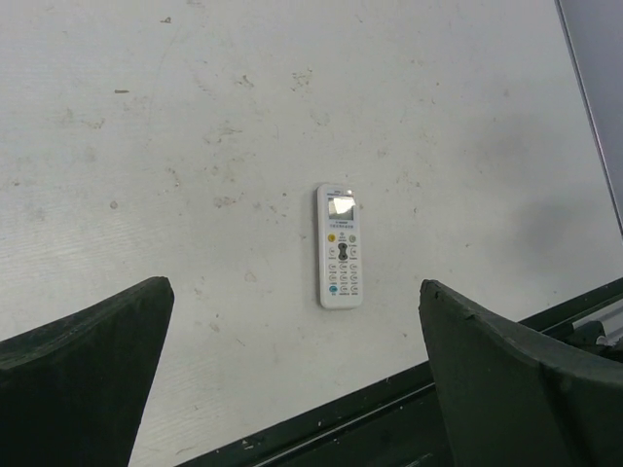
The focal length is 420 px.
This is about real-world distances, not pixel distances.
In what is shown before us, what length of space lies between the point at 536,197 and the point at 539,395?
626 millimetres

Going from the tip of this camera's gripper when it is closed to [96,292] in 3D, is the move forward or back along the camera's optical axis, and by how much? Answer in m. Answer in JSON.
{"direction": "forward", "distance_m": 0.213}

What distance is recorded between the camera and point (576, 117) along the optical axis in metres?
0.691

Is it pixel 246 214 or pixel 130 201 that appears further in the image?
pixel 246 214

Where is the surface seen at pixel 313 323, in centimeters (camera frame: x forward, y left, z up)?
(44.3, -0.2, -9.5)

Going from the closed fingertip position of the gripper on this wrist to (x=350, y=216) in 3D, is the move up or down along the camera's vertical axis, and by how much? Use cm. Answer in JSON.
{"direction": "up", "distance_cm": 3.7}

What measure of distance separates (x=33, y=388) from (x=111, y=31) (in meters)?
0.419

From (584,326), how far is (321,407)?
0.435m

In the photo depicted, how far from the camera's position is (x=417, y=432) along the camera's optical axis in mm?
474

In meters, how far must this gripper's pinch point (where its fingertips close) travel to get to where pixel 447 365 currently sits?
0.057

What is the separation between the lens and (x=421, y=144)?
54.2 centimetres

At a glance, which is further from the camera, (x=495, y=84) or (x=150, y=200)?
(x=495, y=84)

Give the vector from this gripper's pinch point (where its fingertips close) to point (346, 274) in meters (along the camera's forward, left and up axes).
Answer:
(0.292, -0.042, -0.025)

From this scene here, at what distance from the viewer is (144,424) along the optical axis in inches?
14.26

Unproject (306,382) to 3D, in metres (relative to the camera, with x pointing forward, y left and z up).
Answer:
(0.429, 0.006, -0.153)

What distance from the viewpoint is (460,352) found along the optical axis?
0.108 m

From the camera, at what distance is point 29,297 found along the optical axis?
0.341 m

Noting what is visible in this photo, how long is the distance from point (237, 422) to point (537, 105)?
621 millimetres

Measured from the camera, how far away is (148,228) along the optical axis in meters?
0.389

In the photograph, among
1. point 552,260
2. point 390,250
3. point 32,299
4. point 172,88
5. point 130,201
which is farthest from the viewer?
point 552,260

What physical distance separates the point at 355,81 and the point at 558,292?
0.418m

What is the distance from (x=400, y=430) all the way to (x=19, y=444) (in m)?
0.461

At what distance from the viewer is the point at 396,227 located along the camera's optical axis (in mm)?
506

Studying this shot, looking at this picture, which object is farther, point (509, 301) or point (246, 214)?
point (509, 301)

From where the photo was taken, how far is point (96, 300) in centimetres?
36.2

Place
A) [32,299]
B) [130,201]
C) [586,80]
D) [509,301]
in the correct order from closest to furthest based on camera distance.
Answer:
[32,299] < [130,201] < [509,301] < [586,80]

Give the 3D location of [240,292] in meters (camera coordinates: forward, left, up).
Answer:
(0.416, 0.070, -0.058)
